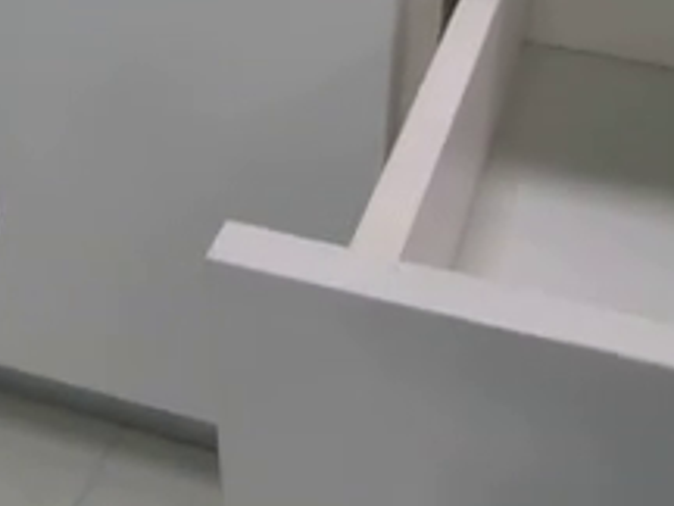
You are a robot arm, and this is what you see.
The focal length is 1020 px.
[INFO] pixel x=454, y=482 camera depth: 330 mm
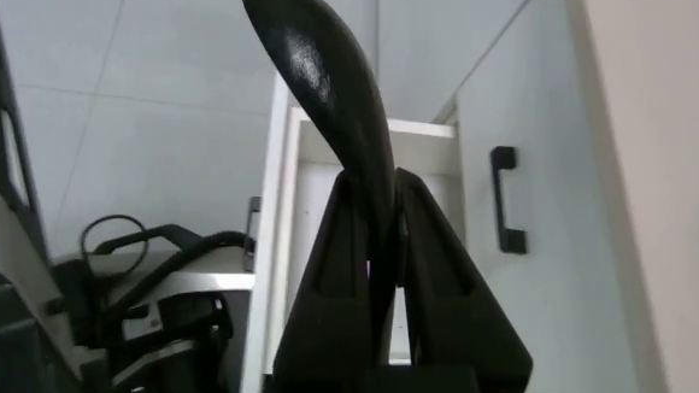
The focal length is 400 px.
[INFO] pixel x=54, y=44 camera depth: 1086 mm
